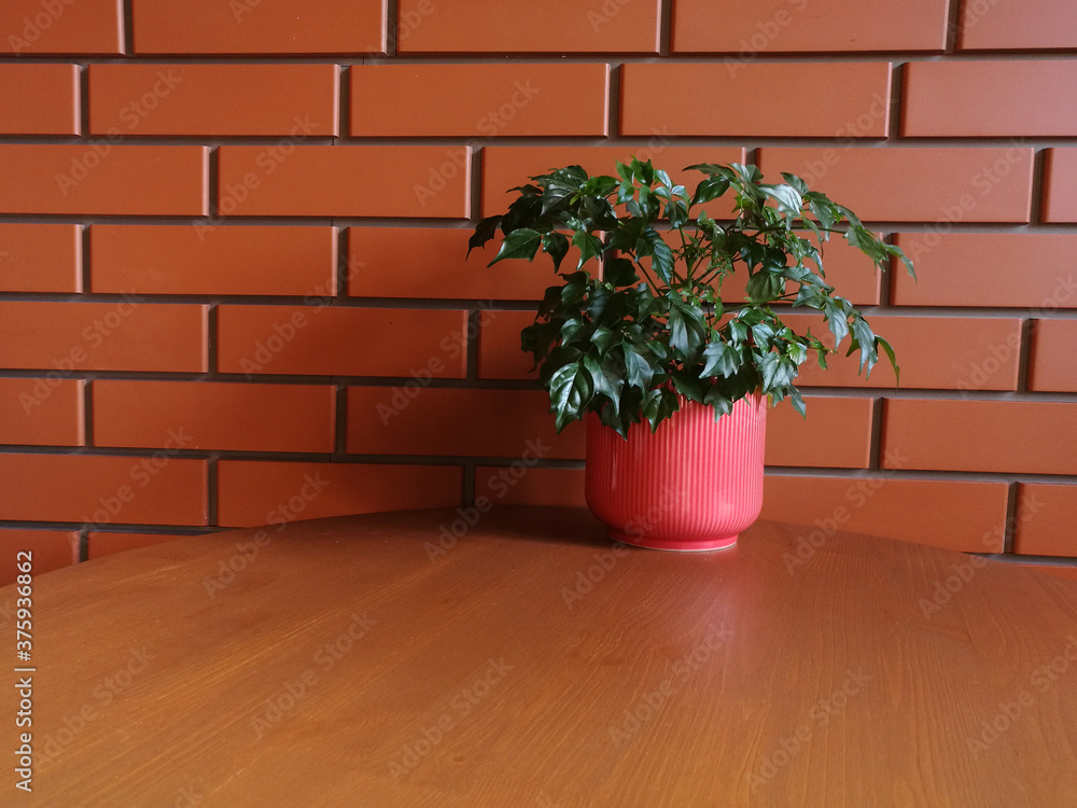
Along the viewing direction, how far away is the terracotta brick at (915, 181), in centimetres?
Roughly 89.6 centimetres
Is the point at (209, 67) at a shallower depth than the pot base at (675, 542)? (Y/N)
N
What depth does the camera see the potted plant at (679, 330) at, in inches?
Roughly 27.4 inches
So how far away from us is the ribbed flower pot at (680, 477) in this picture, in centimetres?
Roughly 76.3 centimetres
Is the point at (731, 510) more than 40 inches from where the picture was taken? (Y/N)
N
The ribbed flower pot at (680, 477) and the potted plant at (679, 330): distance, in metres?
Roughly 0.128 metres
